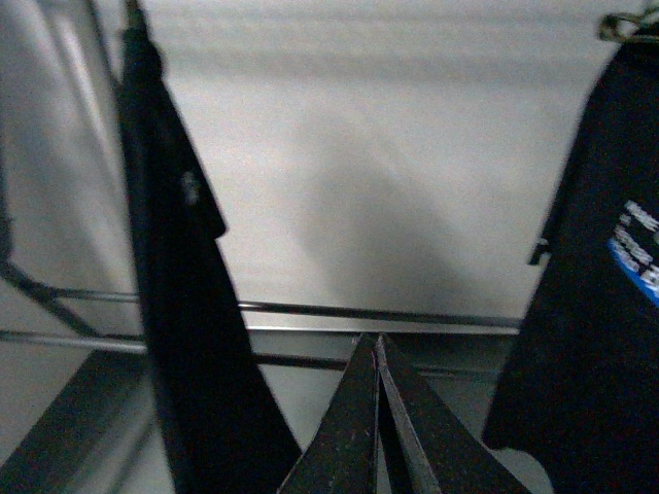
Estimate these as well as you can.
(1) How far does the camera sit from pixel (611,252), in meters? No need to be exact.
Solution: Approximately 0.51 m.
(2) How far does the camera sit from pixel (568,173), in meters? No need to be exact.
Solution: Approximately 0.54 m.
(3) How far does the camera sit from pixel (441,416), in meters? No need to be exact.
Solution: Approximately 0.07 m.
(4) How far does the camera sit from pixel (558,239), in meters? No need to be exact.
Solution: Approximately 0.58 m.
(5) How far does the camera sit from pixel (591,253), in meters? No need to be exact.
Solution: Approximately 0.54 m.
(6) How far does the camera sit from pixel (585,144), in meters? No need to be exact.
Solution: Approximately 0.52 m.
